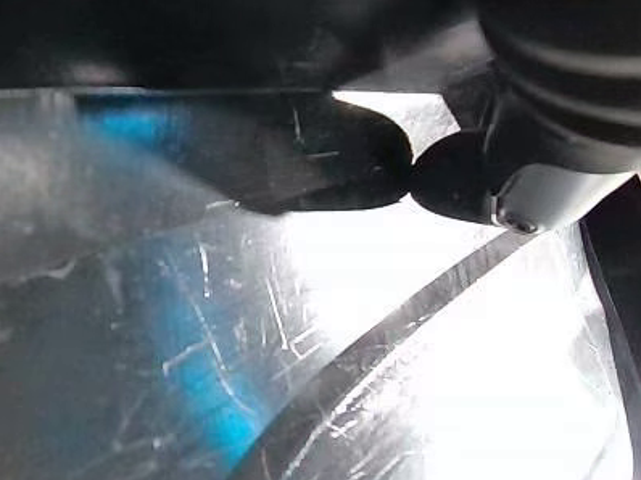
Q: Which has the larger depth value, the spot at column 371, row 316 or the spot at column 211, row 443? Reply in plain English.
A: Of the spot at column 371, row 316 and the spot at column 211, row 443, the more distant from the viewpoint is the spot at column 371, row 316.
Q: Tell me how far into the scene the spot at column 310, row 45 sits, measured from the camera. Reply in plain English.
A: In this image, the depth of the spot at column 310, row 45 is roughly 7.8cm.
Q: What's the distance to the spot at column 277, row 28 from the camera position? Reply in plain English.
A: The z-distance from the camera to the spot at column 277, row 28 is 7.1cm.
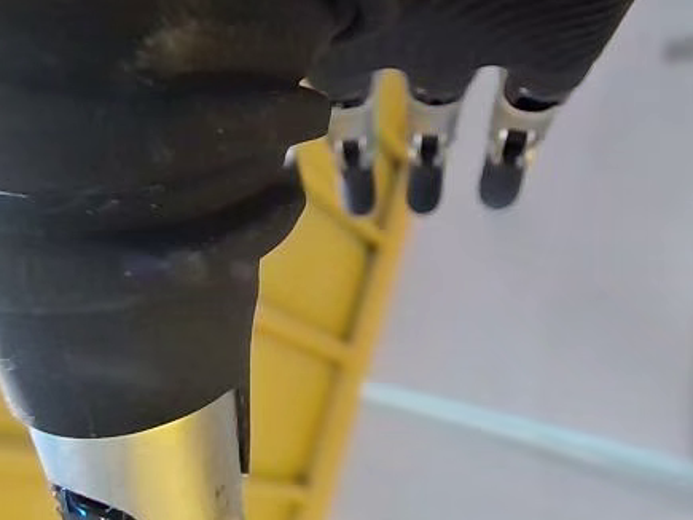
Q: Which has the larger depth value, the spot at column 367, row 50 or the spot at column 191, row 407? Reply in plain English.
A: Of the spot at column 367, row 50 and the spot at column 191, row 407, the more distant from the viewpoint is the spot at column 367, row 50.
Q: Tell me how far into the scene the spot at column 311, row 53 sits, measured from the camera. Reply in plain English.
A: In this image, the depth of the spot at column 311, row 53 is roughly 6.7cm.
Q: What's the distance to the spot at column 314, row 86 from the camera position? Reply in plain English.
A: The z-distance from the camera to the spot at column 314, row 86 is 10.9cm.
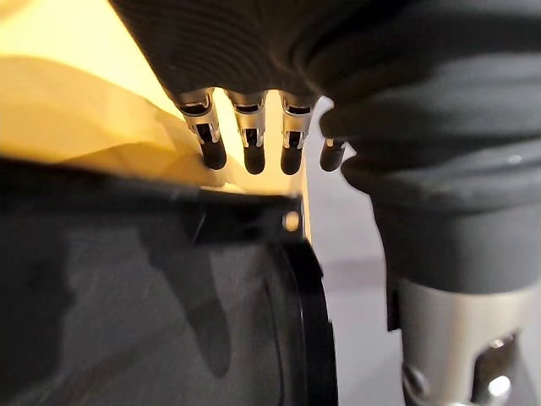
Q: Which has the larger depth value, the spot at column 62, row 86 or the spot at column 221, row 229? Reply in plain English.
A: Of the spot at column 62, row 86 and the spot at column 221, row 229, the more distant from the viewpoint is the spot at column 221, row 229.
Q: Tell me how far into the scene the spot at column 118, row 185 sits, measured from the camera. Reply in plain English.
A: In this image, the depth of the spot at column 118, row 185 is roughly 9.6cm.
Q: What's the distance to the spot at column 175, row 309 from the camera position? Reply in plain English.
A: The z-distance from the camera to the spot at column 175, row 309 is 12.4cm.
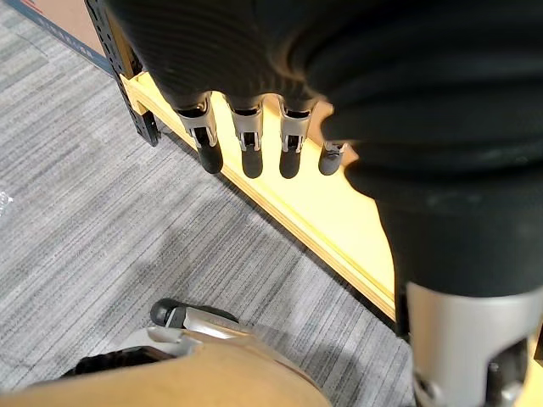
Q: Which has the larger depth value, the spot at column 105, row 381 or the spot at column 273, row 202? Reply in plain English.
A: Of the spot at column 105, row 381 and the spot at column 273, row 202, the more distant from the viewpoint is the spot at column 273, row 202.
Q: Tell me how far into the scene the spot at column 89, row 167 sits, measured from the camera. Reply in plain English.
A: In this image, the depth of the spot at column 89, row 167 is roughly 61.3cm.
Q: What's the distance to the spot at column 121, row 256 from the camera position? Reply in plain English.
A: The z-distance from the camera to the spot at column 121, row 256 is 56.5cm.
